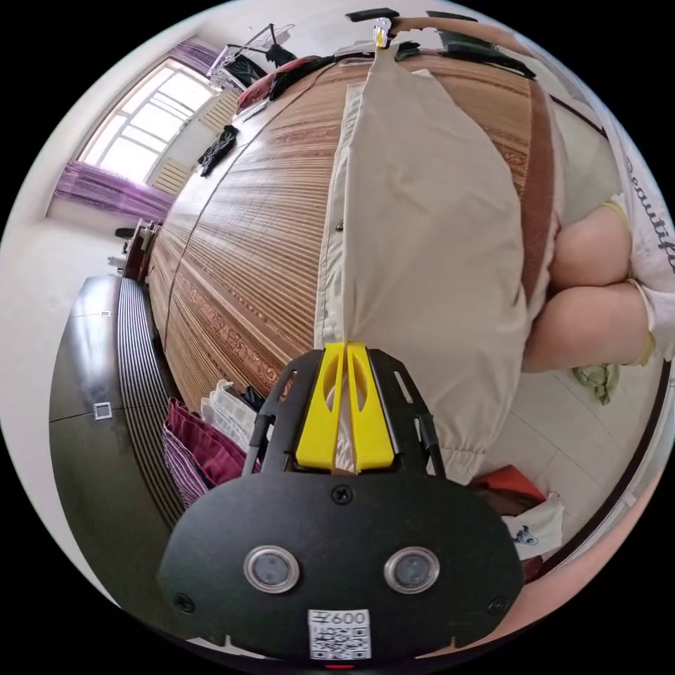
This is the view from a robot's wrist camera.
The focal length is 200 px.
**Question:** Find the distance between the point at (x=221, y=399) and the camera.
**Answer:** 38.4 cm

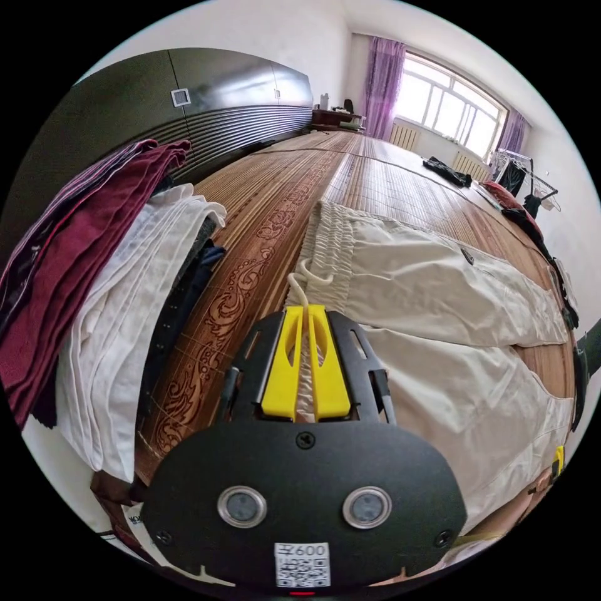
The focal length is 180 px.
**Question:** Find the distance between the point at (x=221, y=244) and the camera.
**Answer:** 37.1 cm

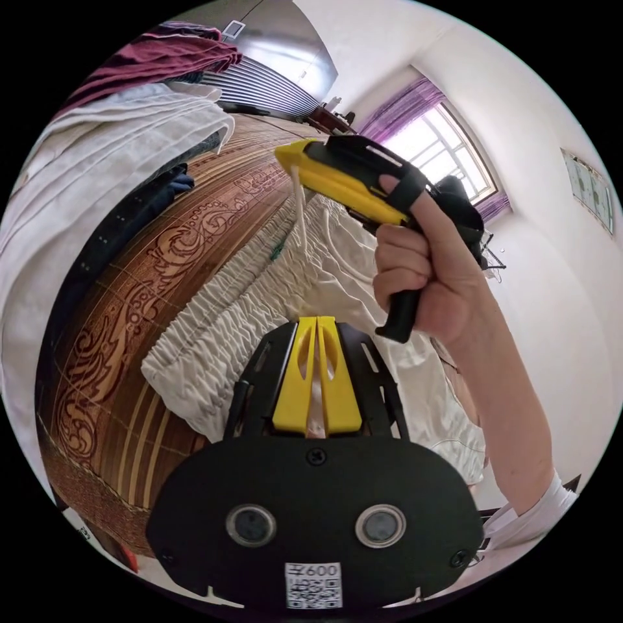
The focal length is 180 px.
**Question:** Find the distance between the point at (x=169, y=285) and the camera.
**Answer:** 16.4 cm

